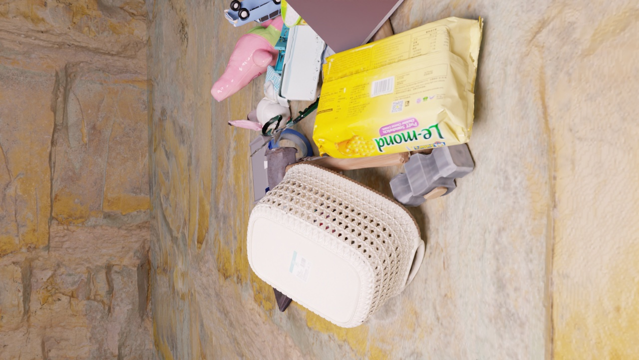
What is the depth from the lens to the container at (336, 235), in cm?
67.2
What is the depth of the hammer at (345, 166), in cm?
73.5
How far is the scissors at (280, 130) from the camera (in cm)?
91.2
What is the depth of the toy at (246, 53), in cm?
104.7
